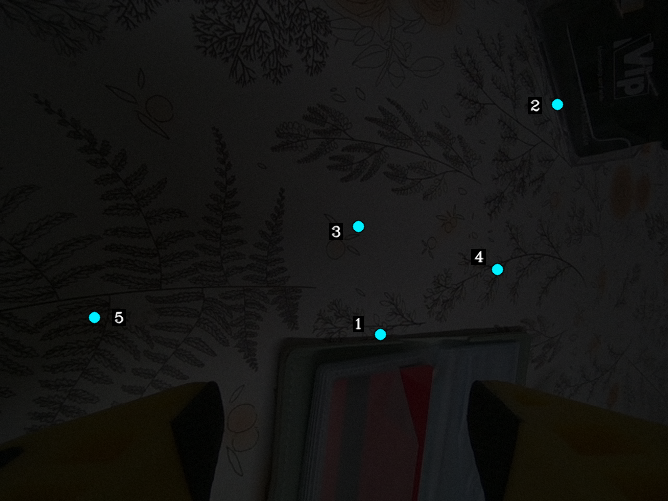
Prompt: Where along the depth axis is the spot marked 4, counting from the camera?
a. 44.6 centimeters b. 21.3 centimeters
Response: b.

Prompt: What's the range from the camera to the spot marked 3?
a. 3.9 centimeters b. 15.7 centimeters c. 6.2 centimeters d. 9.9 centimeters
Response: b.

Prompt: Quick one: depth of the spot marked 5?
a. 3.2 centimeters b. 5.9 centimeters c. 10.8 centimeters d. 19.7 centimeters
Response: c.

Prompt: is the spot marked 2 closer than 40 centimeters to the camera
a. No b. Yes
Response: b.

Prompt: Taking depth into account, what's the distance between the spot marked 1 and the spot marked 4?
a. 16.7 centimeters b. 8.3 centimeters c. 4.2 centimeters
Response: b.

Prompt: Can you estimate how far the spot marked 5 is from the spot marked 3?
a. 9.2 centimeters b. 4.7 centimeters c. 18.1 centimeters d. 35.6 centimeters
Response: a.

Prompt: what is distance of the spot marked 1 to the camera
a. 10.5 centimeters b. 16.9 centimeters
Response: b.

